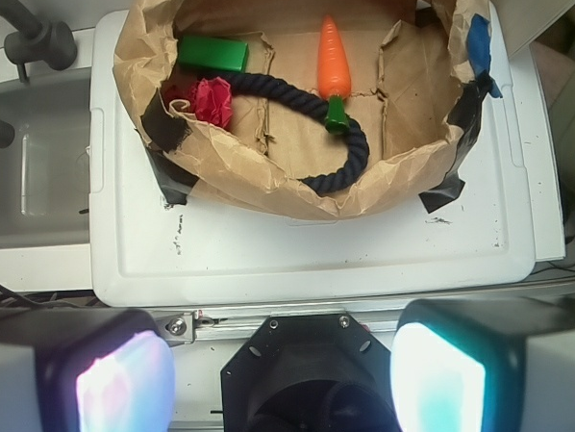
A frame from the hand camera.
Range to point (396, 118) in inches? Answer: Somewhere near 11.3 inches.
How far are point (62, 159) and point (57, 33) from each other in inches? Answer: Roughly 5.0 inches in a straight line.
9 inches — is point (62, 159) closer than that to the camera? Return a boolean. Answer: false
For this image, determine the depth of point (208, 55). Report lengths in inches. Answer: Looks like 11.0 inches.
